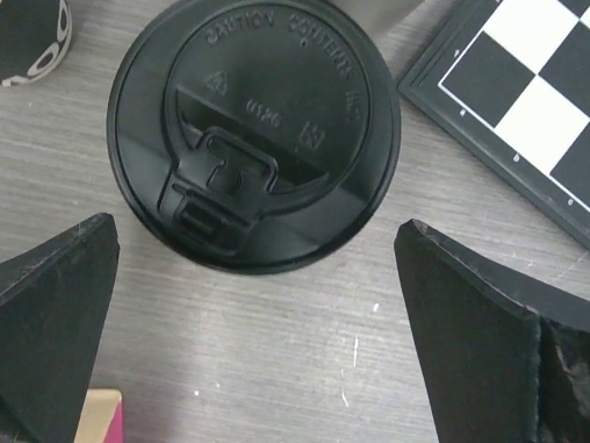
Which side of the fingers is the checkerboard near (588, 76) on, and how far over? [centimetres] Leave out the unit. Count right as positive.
16.5

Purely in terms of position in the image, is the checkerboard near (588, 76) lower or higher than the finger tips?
higher

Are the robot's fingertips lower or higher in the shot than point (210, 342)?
higher

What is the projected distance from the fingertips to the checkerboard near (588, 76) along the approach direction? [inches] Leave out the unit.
4.5

